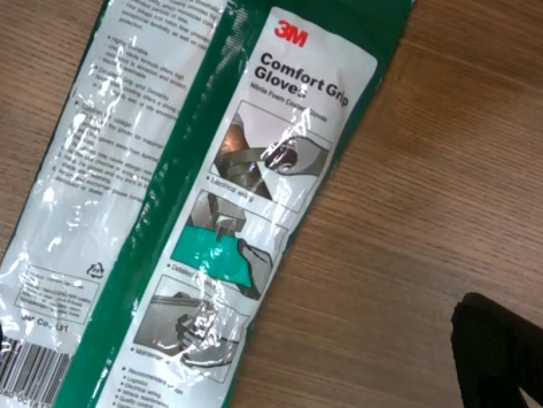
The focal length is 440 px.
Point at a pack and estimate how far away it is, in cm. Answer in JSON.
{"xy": [248, 30], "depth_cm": 20.7}
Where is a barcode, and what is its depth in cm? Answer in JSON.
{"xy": [34, 367], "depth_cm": 21.6}
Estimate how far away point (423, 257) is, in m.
0.240
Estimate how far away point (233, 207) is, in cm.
21.4
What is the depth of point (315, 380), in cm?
24.2
